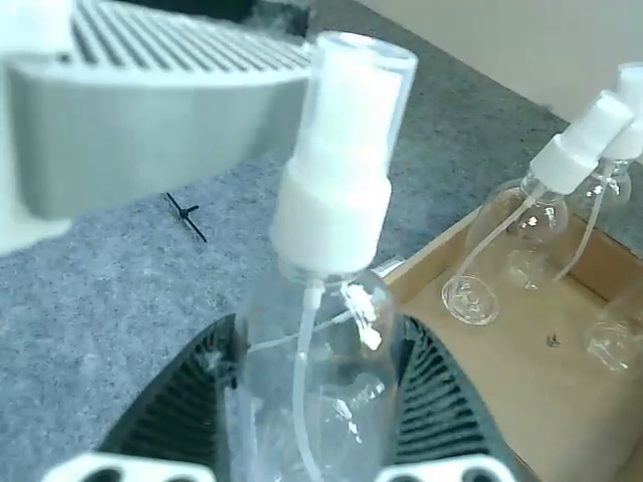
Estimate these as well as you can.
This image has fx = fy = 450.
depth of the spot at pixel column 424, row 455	8.0cm
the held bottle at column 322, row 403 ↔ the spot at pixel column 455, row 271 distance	22.2cm
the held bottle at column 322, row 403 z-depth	10.0cm
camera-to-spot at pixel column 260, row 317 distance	10.1cm
